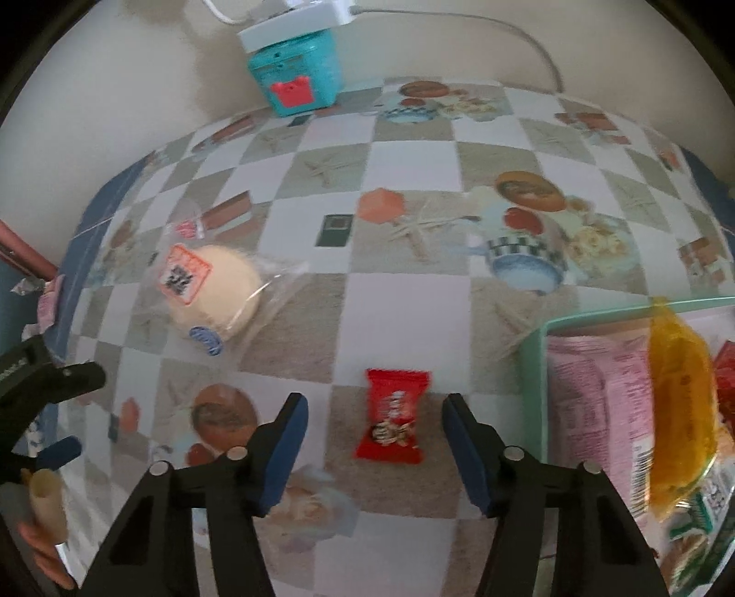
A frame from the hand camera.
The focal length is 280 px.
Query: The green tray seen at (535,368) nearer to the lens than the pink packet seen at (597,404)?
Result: No.
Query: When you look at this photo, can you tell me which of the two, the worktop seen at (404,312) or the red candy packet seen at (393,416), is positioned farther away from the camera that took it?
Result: The worktop.
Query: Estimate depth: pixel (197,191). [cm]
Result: 21.9 cm.
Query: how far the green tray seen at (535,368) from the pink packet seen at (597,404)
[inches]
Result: 1.2 in.
